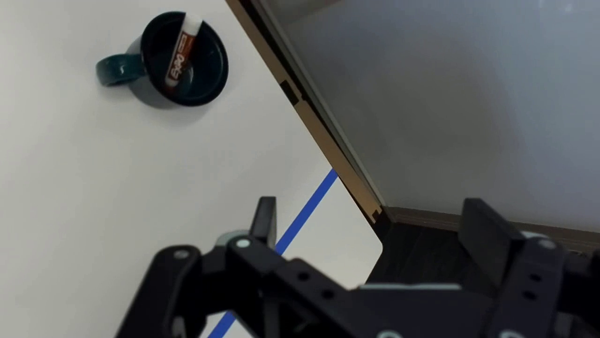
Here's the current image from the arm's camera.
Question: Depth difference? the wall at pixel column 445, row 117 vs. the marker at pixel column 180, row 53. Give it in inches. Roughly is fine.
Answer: 35 inches

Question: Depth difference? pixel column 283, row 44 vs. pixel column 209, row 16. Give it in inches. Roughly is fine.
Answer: 39 inches

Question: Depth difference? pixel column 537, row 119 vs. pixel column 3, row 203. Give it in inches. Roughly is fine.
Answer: 28 inches

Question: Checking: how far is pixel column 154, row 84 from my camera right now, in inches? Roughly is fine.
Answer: 14 inches

